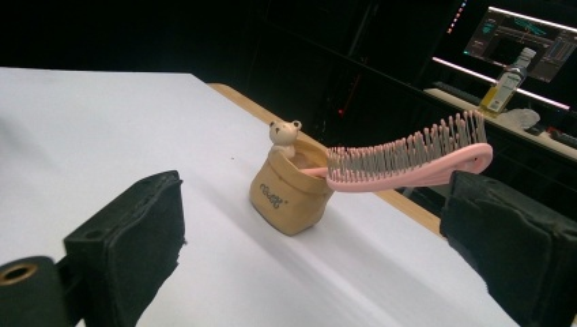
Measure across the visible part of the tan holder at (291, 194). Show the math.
Real span ≈ 9.9 cm
Edge pixels: (271, 224), (318, 147)
Span in the image = sqrt((318 - 271)^2 + (224 - 147)^2) = 90 px
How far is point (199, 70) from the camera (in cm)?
143.7
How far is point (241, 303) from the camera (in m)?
0.23
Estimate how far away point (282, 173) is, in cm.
28.4
